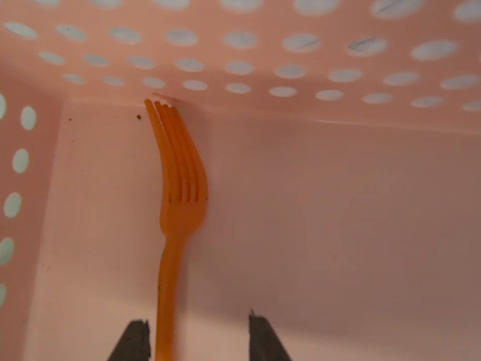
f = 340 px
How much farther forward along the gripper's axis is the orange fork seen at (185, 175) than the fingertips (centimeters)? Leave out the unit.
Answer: 4
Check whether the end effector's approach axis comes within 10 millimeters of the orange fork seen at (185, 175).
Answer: No
